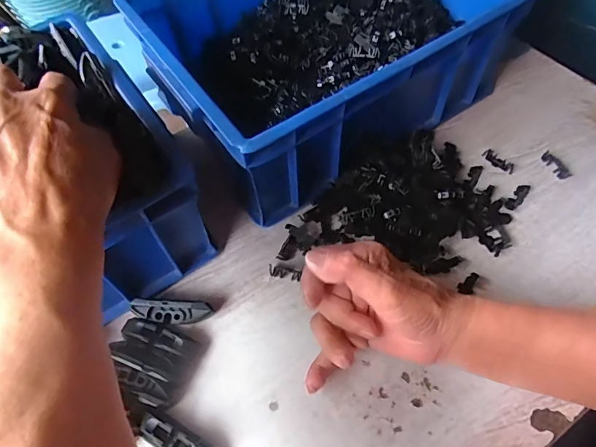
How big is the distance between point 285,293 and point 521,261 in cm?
22.1

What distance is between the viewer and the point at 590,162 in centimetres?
44.8

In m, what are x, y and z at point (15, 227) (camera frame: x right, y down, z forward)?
(-0.142, 0.002, 0.214)

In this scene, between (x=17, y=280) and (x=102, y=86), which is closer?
(x=17, y=280)

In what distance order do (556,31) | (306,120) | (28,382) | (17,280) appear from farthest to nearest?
(556,31)
(306,120)
(17,280)
(28,382)

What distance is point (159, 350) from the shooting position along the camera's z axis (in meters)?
0.349

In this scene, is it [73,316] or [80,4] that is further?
[80,4]

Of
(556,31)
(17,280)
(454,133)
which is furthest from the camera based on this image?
(556,31)

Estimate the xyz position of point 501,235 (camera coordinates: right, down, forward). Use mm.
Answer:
(194, 11, 406)

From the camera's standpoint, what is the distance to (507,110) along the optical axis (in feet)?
1.621

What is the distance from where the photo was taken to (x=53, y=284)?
0.665 feet

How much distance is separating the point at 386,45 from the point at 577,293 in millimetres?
304

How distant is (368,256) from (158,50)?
262mm

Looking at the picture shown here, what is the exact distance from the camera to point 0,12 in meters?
1.210

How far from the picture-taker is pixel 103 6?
4.184 feet

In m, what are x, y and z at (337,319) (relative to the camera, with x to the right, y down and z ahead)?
(0.030, 0.073, 0.326)

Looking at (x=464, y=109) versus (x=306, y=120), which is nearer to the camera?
(x=306, y=120)

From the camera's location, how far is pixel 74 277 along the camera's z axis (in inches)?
8.33

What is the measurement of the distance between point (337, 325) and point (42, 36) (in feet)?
1.204

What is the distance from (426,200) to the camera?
0.398 metres

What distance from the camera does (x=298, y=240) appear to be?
40.6 centimetres

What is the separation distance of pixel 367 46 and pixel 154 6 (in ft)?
0.761

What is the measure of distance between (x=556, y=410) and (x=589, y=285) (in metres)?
0.121
